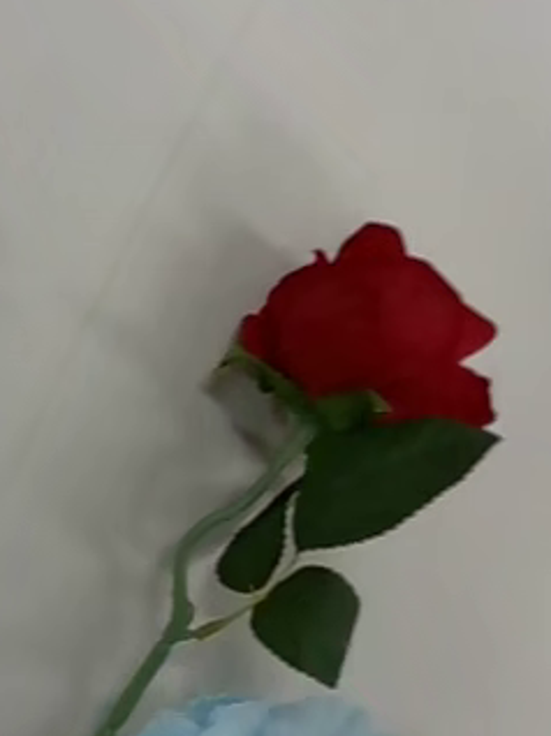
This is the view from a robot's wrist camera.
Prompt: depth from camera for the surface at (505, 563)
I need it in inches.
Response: Approximately 17.0 inches.

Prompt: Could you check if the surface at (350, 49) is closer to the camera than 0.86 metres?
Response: yes

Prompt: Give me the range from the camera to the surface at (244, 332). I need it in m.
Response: About 0.316 metres.

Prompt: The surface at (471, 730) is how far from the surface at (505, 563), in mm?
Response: roughly 80 millimetres

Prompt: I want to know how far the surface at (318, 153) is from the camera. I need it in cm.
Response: Its depth is about 35.3 centimetres.

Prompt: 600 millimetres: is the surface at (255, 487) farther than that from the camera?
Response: no

